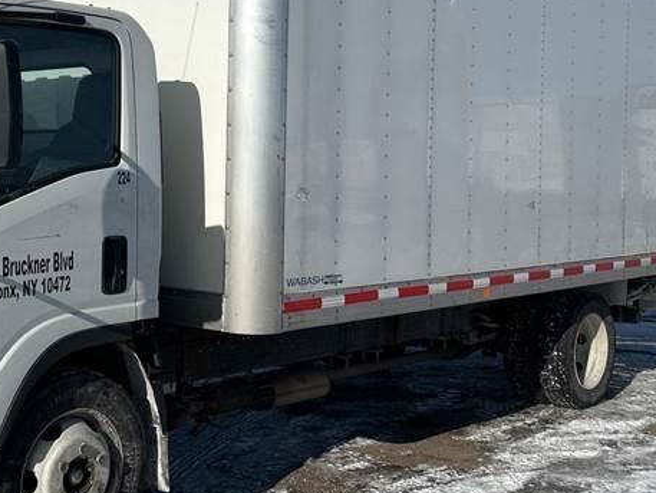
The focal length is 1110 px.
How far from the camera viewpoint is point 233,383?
241 inches

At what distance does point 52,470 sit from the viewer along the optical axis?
15.9 feet

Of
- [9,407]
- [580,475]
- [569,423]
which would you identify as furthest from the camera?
[569,423]

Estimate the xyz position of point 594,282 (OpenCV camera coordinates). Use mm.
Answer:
(1925, 248, 8488)

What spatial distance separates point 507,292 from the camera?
7470mm

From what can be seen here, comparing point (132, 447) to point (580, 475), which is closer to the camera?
point (132, 447)

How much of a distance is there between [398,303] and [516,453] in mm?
1815

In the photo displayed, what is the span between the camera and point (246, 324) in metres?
5.30

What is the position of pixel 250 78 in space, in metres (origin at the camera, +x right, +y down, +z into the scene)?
(-0.36, -0.79, 5.17)

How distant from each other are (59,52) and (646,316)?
38.0 ft

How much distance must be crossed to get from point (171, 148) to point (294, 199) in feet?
2.15

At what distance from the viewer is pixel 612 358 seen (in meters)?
9.40

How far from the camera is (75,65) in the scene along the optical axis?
191 inches

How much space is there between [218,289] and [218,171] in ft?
1.85

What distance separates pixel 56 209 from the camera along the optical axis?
184 inches

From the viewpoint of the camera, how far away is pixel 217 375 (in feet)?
19.4

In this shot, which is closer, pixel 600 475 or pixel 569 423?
pixel 600 475

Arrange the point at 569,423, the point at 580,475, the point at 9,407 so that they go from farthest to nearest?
1. the point at 569,423
2. the point at 580,475
3. the point at 9,407

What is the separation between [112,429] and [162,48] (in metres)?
1.86

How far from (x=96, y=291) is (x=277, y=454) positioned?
2.64 metres

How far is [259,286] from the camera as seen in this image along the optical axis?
528cm

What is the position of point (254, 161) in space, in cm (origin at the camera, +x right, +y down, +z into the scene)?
(-35, -40, 522)

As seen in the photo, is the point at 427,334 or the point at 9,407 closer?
the point at 9,407
